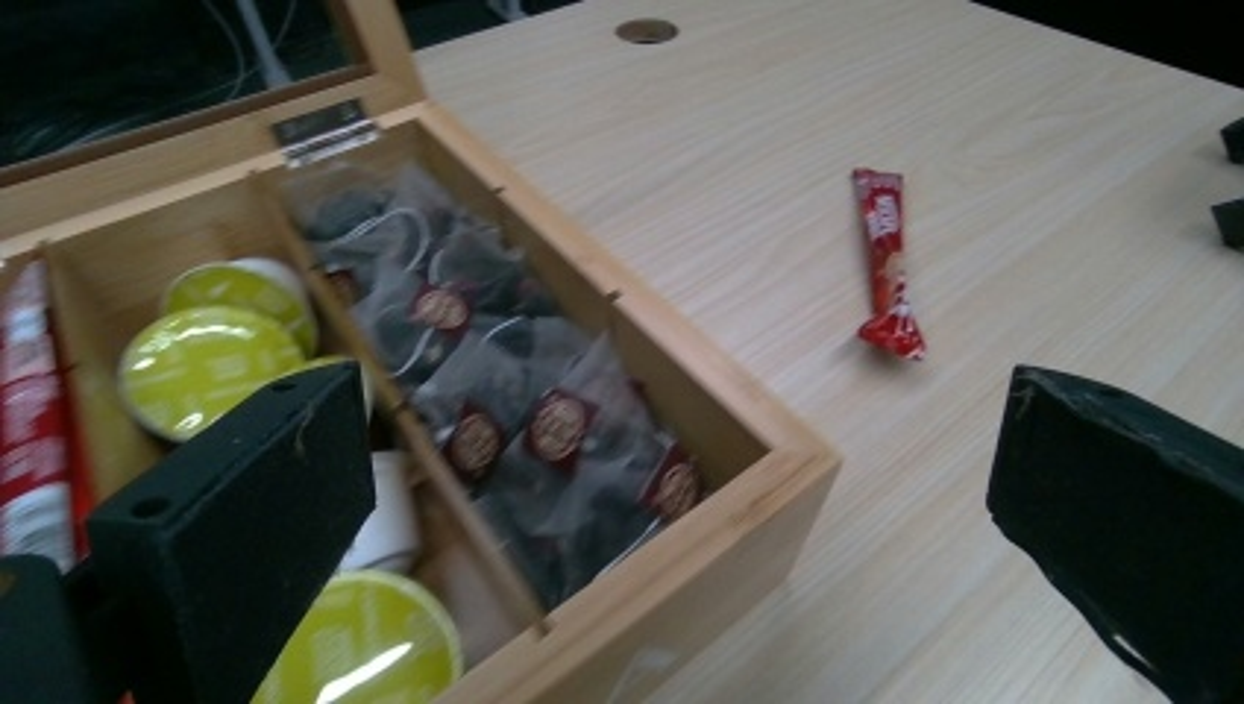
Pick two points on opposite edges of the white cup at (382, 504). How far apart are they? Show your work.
Physical size: about 3.3 cm
Opposite edges: (379, 566), (385, 452)
Apparent size = sqrt((385 - 379)^2 + (566 - 452)^2) = 114 px
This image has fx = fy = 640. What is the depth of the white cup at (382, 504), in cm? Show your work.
Depth = focal length * physical size / apparent size = 640 * 3.3 / 114 = 18.5 cm
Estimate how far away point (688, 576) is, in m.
0.138
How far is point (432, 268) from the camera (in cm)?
22.8
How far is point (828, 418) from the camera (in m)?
0.250
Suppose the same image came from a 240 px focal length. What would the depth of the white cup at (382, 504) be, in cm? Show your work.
Depth = focal length * physical size / apparent size = 240 * 3.3 / 114 = 6.9 cm
